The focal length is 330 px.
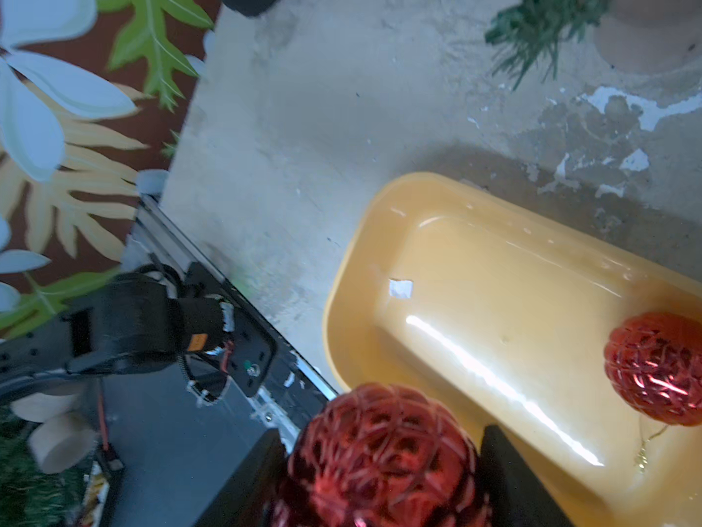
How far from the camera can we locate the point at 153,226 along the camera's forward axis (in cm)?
57.8

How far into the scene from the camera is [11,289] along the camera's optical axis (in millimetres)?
539

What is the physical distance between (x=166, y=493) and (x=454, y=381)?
47.0cm

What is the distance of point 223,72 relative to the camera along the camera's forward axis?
49.0 cm

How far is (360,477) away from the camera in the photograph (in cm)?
7.0

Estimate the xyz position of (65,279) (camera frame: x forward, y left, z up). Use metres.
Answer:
(0.584, 0.463, -0.024)

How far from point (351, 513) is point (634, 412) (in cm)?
22.6

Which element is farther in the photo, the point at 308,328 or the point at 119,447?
the point at 119,447

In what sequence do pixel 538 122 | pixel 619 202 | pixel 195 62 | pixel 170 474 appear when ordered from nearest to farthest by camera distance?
1. pixel 619 202
2. pixel 538 122
3. pixel 170 474
4. pixel 195 62

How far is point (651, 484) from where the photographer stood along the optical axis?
0.189 meters

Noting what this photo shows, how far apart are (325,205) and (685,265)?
299mm

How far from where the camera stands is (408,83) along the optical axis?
1.020 ft

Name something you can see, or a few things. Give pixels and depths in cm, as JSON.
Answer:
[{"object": "red ornament", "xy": [375, 446], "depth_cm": 7.4}]

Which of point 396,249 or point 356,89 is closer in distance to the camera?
point 396,249

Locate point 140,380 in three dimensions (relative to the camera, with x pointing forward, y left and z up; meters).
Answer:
(0.564, 0.335, -0.175)

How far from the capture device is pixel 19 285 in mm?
544

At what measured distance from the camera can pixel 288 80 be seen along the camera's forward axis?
41.0 centimetres

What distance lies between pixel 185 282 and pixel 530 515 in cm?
50.9
